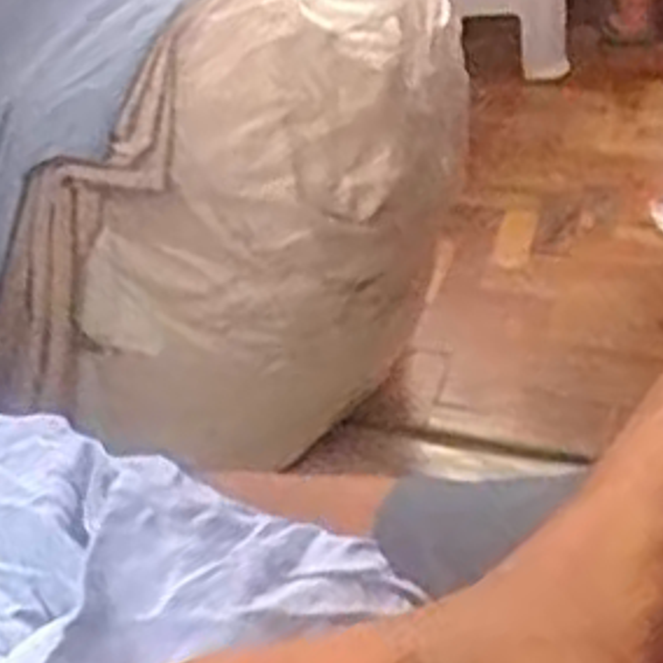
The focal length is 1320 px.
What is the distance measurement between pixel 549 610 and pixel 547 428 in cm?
116.9

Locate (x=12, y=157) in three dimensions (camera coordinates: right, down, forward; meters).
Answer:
(-0.266, -0.145, 1.082)

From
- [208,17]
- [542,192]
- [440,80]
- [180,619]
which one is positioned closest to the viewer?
[180,619]

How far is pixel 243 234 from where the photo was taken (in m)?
1.09

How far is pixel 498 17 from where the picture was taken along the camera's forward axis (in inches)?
75.99

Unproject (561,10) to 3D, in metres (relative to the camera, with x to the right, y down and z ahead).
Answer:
(0.352, -0.493, 2.036)

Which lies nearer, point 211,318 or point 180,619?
point 180,619

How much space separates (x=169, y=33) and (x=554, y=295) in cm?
71.3

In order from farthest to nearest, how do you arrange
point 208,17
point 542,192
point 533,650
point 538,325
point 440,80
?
point 542,192 → point 538,325 → point 440,80 → point 208,17 → point 533,650

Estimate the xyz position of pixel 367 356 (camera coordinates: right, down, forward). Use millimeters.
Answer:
(33, 22, 1230)

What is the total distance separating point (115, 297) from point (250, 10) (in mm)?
274

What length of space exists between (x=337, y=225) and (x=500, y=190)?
0.74 metres

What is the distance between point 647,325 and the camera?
1.61m

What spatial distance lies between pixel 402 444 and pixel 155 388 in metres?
0.33

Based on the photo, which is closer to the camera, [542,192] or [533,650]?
[533,650]

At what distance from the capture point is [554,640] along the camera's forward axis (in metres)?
0.24

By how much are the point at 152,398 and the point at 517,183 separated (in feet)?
2.55

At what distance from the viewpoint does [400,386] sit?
55.66 inches

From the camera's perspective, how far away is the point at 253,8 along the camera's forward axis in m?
1.05

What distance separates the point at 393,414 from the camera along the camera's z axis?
1.41 meters

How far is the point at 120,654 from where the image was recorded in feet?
0.98

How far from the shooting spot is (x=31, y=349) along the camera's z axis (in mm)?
1122

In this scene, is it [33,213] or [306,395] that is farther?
[306,395]
